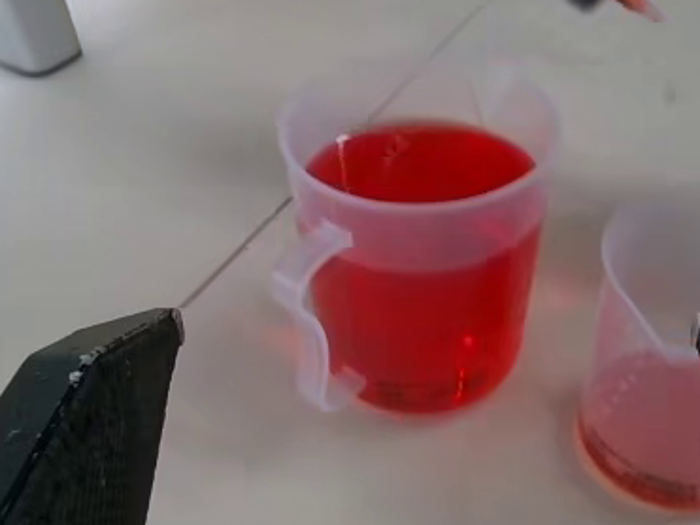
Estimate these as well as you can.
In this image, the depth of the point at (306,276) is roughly 8.5 inches.
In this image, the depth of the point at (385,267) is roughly 8.8 inches.
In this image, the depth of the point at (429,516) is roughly 9.8 inches.
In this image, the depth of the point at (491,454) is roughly 10.4 inches.
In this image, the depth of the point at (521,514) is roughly 9.7 inches.
